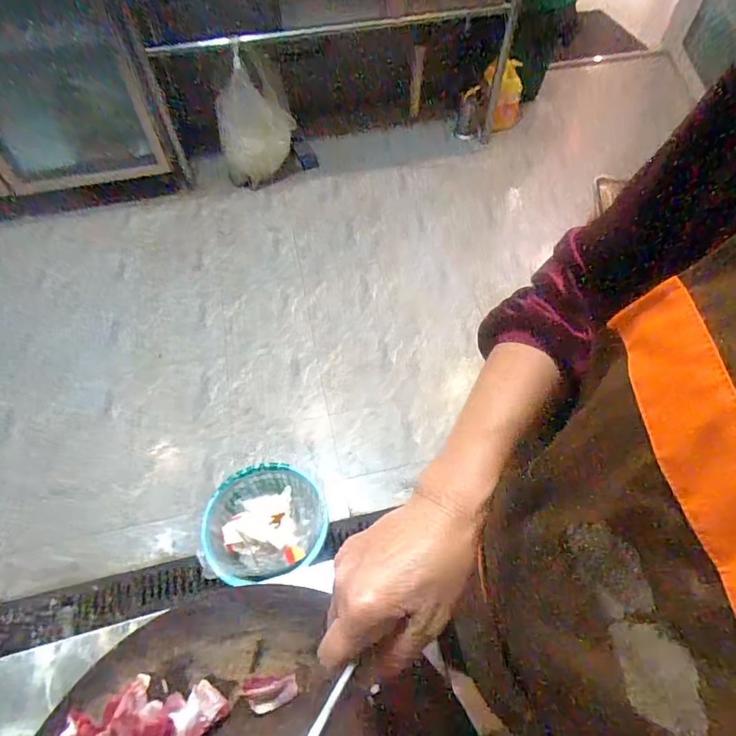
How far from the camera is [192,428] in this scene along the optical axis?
4.648 ft

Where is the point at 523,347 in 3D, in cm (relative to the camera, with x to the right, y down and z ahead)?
(11.2, -1.5, 33.4)

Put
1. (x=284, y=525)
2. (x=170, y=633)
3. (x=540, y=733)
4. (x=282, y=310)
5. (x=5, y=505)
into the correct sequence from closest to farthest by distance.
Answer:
(x=540, y=733) < (x=170, y=633) < (x=284, y=525) < (x=5, y=505) < (x=282, y=310)

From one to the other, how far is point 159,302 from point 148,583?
34.51 inches

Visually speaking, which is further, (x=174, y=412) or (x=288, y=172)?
(x=288, y=172)

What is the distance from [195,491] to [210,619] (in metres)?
0.964

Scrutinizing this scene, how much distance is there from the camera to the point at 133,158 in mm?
1785

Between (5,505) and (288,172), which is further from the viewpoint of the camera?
(288,172)

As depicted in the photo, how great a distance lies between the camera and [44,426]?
133.4cm

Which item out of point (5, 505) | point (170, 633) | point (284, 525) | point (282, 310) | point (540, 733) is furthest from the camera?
point (282, 310)

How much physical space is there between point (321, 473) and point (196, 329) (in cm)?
66.4

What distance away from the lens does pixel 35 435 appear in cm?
131.7

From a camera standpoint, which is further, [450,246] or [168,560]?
[450,246]

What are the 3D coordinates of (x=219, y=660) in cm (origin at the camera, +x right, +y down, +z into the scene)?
(-12.9, 25.3, 40.1)

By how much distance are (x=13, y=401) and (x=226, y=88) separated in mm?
1190

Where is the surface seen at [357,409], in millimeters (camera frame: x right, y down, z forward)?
(-32, 123, 1369)

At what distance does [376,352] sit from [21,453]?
1034 mm

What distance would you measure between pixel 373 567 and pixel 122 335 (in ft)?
4.979

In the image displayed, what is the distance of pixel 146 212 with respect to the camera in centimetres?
166.3

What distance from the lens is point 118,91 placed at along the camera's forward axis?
4.726 feet

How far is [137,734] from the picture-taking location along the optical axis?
35.8cm

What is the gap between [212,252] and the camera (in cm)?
157.9

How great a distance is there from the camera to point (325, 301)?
1534 millimetres
